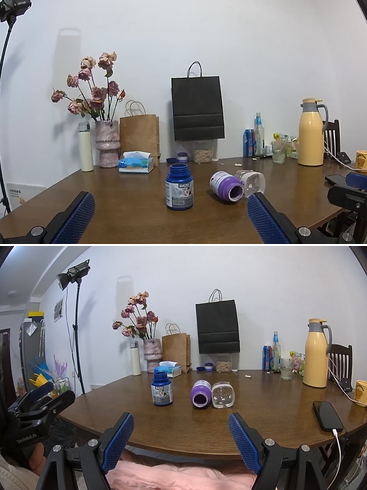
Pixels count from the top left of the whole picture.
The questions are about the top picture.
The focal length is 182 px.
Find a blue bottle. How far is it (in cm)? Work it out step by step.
Location: (179, 187)
Edges: (179, 163), (179, 210)
Apparent span = 210 - 163 = 47 px
True span ≈ 10.7 cm
Depth = focal length × true span / apparent span = 182 × 10.7 / 47 = 41.4 cm
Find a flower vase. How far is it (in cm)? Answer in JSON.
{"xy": [107, 144], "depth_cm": 85.0}
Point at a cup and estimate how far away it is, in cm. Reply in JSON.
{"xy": [252, 184], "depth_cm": 40.9}
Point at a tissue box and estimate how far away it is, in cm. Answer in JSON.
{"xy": [135, 162], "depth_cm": 73.9}
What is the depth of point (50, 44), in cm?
87.8
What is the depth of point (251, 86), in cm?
101.6
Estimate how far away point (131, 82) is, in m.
0.952
